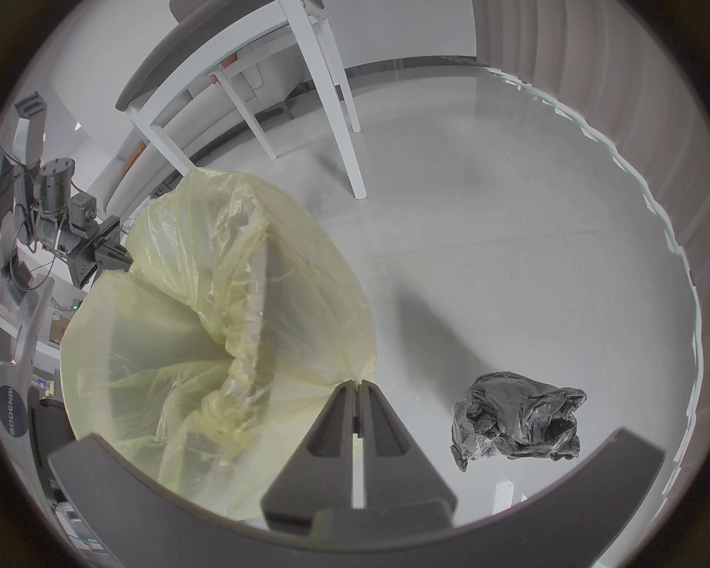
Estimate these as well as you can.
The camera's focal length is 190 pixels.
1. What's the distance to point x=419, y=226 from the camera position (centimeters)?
approx. 33.3 cm
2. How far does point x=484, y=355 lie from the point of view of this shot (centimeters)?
approx. 22.4 cm
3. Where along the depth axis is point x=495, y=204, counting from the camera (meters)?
approx. 0.308 m
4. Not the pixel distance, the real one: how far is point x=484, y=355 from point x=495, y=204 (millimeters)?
approx. 287 mm
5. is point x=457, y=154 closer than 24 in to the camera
yes
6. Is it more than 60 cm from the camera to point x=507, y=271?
no
